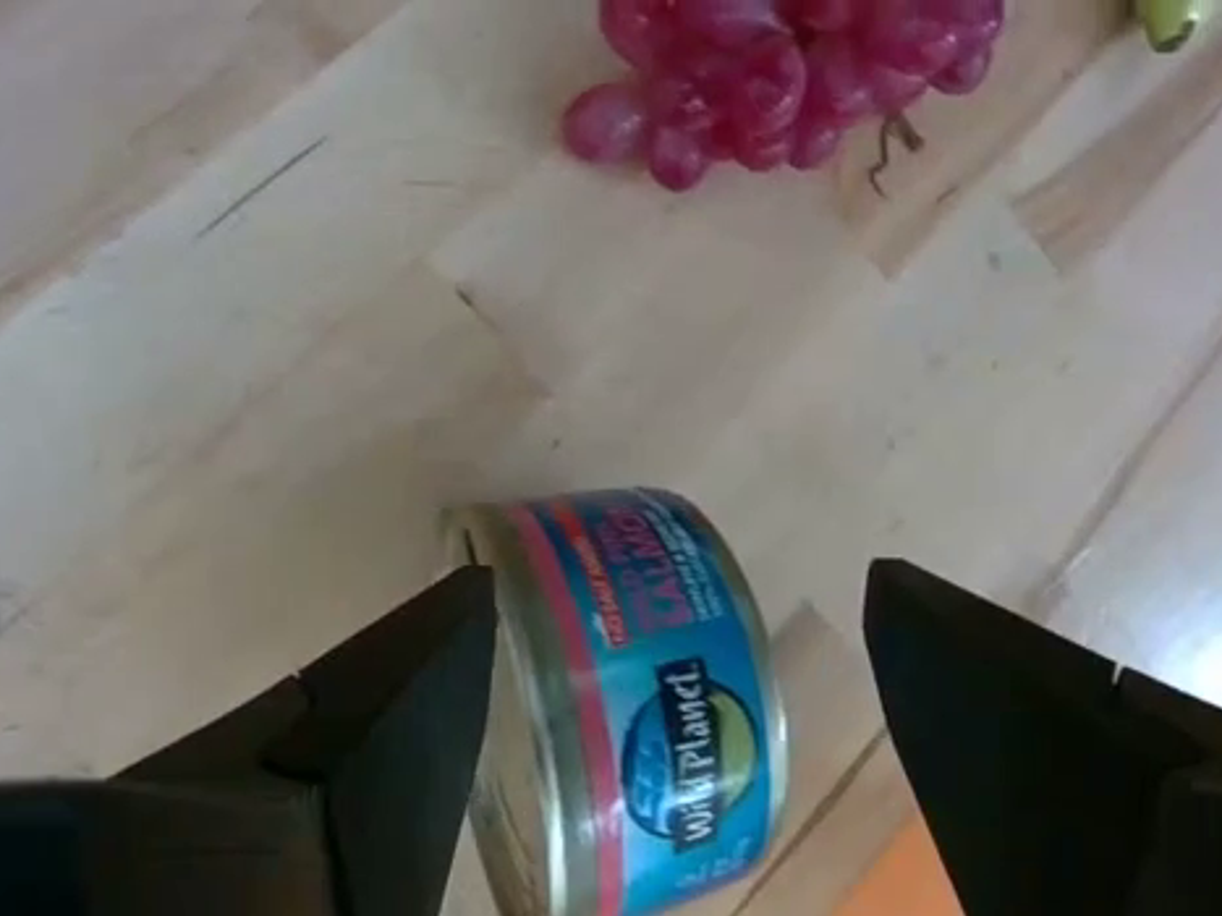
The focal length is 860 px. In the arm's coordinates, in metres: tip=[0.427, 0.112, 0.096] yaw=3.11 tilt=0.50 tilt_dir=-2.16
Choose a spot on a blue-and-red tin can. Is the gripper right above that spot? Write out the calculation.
Blue-and-red tin can: at (637, 705)
Where the gripper would land: (631, 586)
Error right in the picture ≈ -0.001 m
Error up in the picture ≈ -0.017 m
Picture right, in the arm's axes = (cos(yaw), sin(yaw)) = (cos(3.11), sin(3.11)) = (-1.000, 0.032)
Picture up, in the arm's axes = (-sin(yaw), cos(yaw)) = (-0.032, -1.000)
Move = error right × picture right + error up × picture up = -0.001 × (-1.000, 0.032) + (-0.017) × (-0.032, -1.000) = (0.002, 0.017) m
Target = tip + move = (0.427, 0.112) + (0.002, 0.017) = (0.429, 0.129) m
Distance to move = √(0.002² + 0.017²) = 0.017 m
Lined up (within 0.02 m)? 0.017 < 0.02, so yes
